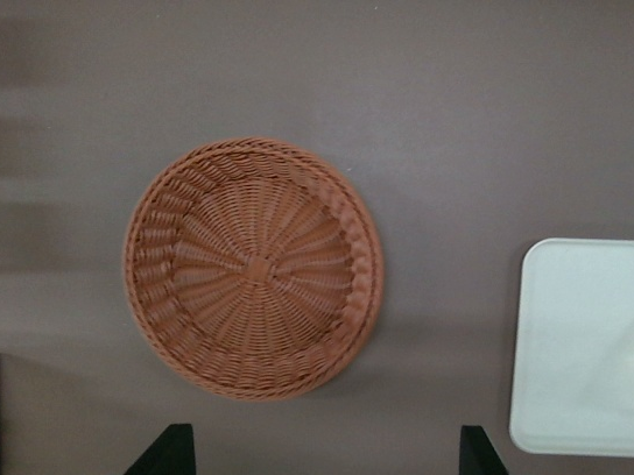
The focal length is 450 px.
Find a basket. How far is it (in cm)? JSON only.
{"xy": [253, 256], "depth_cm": 53.6}
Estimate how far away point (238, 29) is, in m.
0.52
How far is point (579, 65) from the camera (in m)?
0.51
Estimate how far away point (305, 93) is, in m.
0.52
